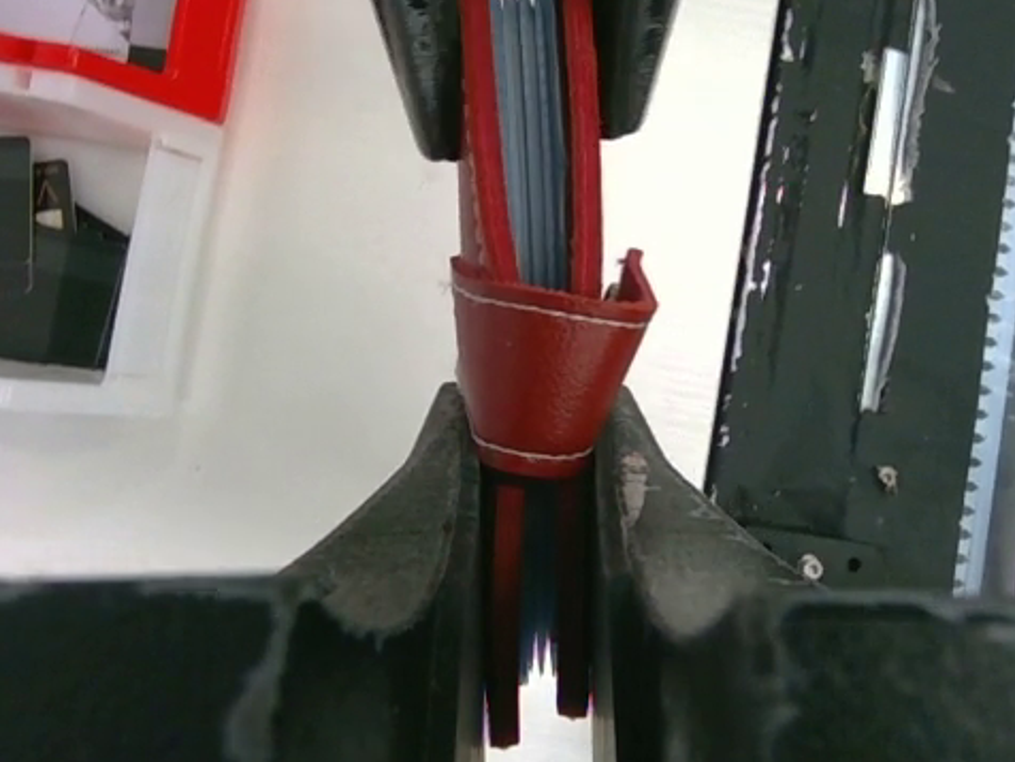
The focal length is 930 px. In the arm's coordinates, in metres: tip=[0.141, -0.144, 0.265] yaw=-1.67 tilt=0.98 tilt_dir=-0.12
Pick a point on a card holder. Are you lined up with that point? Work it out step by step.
Card holder: at (542, 359)
Going straight down, the gripper lands at: (544, 402)
Offset right in the picture ≈ -0.002 m
Offset up in the picture ≈ 0.006 m
Picture right, in the arm's axes = (cos(yaw), sin(yaw)) = (cos(-1.67), sin(-1.67)) = (-0.099, -0.995)
Picture up, in the arm's axes = (-sin(yaw), cos(yaw)) = (0.995, -0.099)
Move = offset right · picture right + offset up · picture up = -0.002 · (-0.099, -0.995) + 0.006 · (0.995, -0.099) = (0.006, 0.001) m
New position = tip + move = (0.141, -0.144) + (0.006, 0.001) = (0.147, -0.143) m
Length of the move = √(0.006² + 0.001²) = 0.006 m
Lined up (within 0.02 m)? 0.006 < 0.02, so yes
